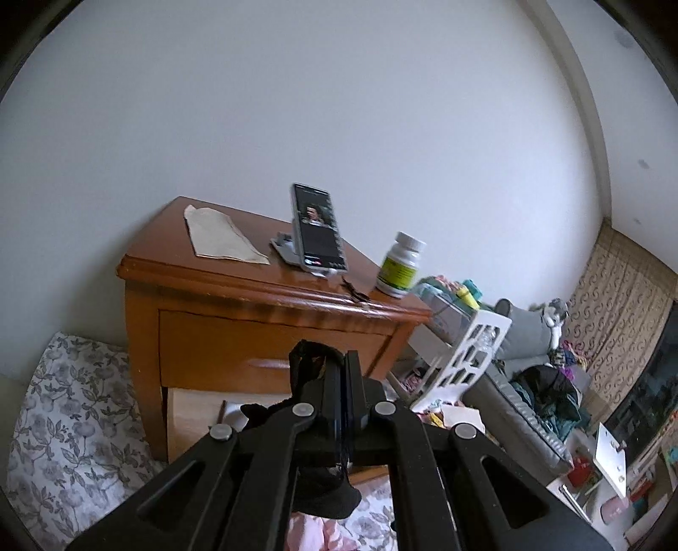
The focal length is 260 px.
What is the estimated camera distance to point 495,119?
696 mm

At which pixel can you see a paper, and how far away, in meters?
(220, 235), 0.348 meters

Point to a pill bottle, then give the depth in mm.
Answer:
(401, 265), 383 mm

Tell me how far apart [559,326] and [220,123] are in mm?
2442

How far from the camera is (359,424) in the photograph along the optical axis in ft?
0.244

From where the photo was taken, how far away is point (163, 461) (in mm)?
377

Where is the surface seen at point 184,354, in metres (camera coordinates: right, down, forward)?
(-0.197, 0.082, 0.283)

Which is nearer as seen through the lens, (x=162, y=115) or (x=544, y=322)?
(x=162, y=115)

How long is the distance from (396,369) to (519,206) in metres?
0.981

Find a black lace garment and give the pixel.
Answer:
(312, 360)

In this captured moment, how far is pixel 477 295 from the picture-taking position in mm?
1009

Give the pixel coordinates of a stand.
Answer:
[285,250]

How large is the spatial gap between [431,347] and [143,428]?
925mm

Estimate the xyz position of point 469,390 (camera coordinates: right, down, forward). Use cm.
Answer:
(61.5, 46.8, 103.9)

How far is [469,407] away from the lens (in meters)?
1.009

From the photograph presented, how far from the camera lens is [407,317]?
15.36 inches

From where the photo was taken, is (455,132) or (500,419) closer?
(455,132)

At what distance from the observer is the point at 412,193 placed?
728mm

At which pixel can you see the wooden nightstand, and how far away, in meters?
(254,297), 0.263 meters

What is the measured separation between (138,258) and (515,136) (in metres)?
1.273

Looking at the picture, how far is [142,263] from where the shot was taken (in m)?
0.203

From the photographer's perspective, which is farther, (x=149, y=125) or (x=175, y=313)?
(x=149, y=125)
